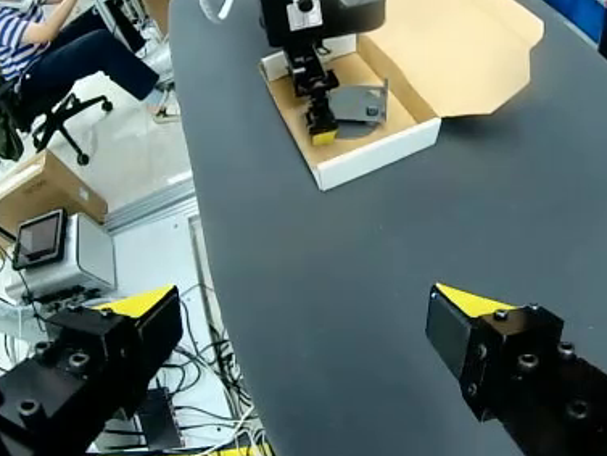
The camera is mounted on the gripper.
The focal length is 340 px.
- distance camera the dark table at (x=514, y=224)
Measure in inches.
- 11.5 inches
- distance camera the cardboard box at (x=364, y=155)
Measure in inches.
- 12.7 inches
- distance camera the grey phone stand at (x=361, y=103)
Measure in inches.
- 14.5 inches
